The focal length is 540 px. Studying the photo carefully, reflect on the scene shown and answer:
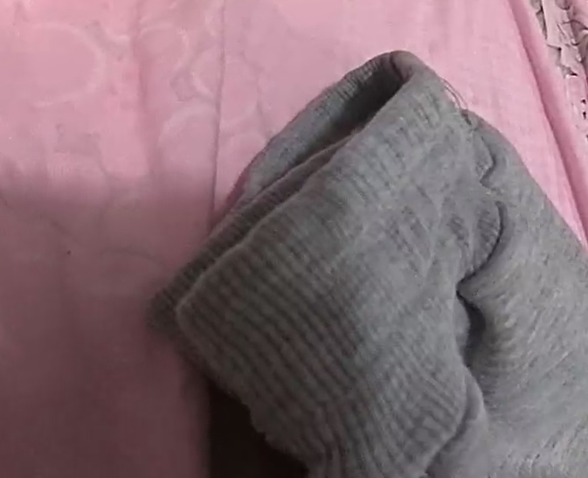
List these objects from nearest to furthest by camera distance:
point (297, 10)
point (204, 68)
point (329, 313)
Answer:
point (329, 313)
point (204, 68)
point (297, 10)

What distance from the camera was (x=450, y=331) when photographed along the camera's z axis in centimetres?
9.1

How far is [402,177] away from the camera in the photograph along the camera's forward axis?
3.96 inches

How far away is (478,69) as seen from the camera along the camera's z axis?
0.791ft

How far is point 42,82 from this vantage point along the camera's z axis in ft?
0.387

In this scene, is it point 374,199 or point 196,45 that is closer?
point 374,199

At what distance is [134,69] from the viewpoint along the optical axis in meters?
0.133

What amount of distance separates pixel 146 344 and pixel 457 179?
2.95 inches

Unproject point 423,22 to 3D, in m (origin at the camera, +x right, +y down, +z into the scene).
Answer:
(0.054, -0.099, 0.225)

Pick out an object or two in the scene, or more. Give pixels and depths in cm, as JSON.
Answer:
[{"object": "grey pants", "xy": [390, 329], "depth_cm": 8.3}, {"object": "ribbed cuff", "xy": [312, 338], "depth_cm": 8.1}]

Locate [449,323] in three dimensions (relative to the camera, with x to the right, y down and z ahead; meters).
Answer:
(0.028, 0.015, 0.093)

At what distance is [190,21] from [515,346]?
123 millimetres

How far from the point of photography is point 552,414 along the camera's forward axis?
0.426 feet

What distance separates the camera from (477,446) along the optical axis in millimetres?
79

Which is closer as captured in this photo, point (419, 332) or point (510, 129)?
point (419, 332)

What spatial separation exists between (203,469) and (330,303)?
4.9cm

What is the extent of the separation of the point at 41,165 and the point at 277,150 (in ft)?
0.206

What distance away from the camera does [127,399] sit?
0.336ft
